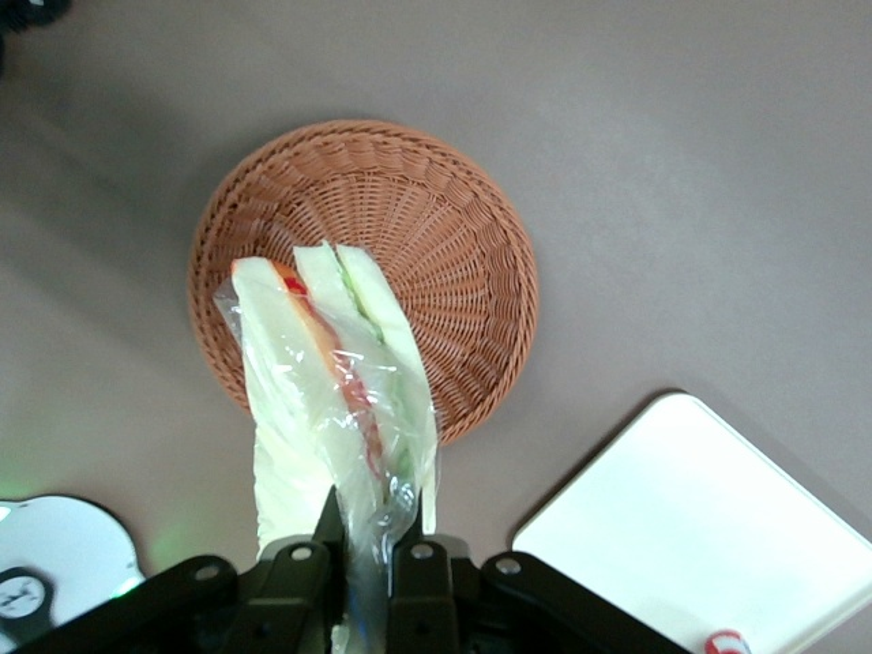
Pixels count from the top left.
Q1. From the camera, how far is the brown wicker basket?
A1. Roughly 18.5 inches.

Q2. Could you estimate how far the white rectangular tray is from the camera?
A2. Roughly 22.9 inches.

